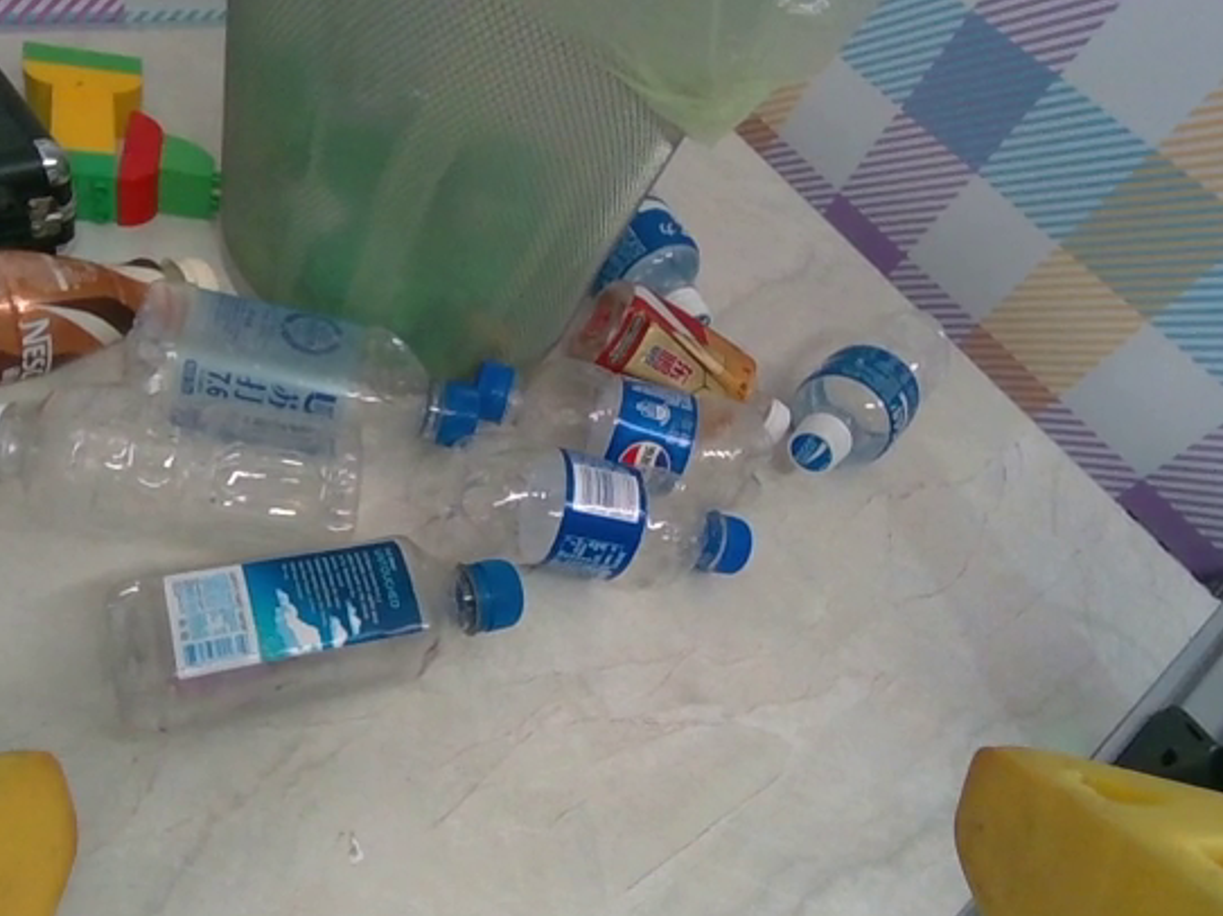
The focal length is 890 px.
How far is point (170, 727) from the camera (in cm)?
31.5
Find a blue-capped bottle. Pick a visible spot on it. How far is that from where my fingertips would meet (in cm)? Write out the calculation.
Where the fingertips would meet: at (513, 800), depth: about 9.3 cm
Blue-capped bottle: at (867, 389), depth: about 51.1 cm
Forward = object depth - fingertip depth = 51.1 - 9.3 = 41.8 cm
Right of the fingertips: about 20.8 cm
Down from the fingertips: about -7.9 cm
Straight-line distance = sqrt(forward^2 + right^2 + down^2) = sqrt(41.8^2 + 20.8^2 + (-7.9)^2) = 47.4 cm
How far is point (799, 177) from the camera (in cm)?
84.4
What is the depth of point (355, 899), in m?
0.323
